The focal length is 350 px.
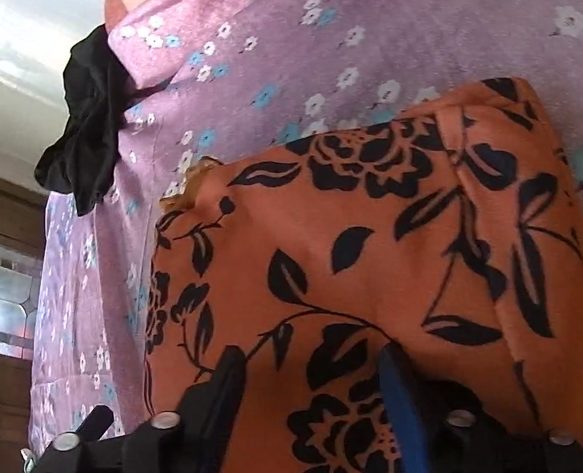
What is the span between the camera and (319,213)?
0.140 metres

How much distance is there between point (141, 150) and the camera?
0.402 metres

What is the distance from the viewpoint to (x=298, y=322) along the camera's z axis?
0.125 meters

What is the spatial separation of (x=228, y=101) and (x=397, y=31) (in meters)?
0.170

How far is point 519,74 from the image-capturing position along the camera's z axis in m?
0.137

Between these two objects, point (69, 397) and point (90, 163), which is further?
point (90, 163)

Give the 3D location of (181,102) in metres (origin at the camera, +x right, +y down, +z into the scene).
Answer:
(-0.132, -0.162, 0.383)

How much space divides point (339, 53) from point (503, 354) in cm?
22.6

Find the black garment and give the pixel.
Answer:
(89, 131)

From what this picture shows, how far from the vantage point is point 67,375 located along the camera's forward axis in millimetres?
386

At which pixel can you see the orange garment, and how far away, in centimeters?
(388, 258), 11.3 centimeters

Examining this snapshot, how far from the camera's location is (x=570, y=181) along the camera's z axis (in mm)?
99

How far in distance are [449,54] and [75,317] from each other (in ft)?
1.691

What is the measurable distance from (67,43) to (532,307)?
3.281 feet

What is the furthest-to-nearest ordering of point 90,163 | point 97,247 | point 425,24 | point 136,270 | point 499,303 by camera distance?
point 90,163, point 97,247, point 136,270, point 425,24, point 499,303

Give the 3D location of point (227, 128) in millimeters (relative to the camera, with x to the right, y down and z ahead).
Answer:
(-57, -95, 293)

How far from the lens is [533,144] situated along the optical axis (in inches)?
3.64

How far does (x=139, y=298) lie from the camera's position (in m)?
0.299

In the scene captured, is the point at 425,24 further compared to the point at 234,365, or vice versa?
the point at 425,24
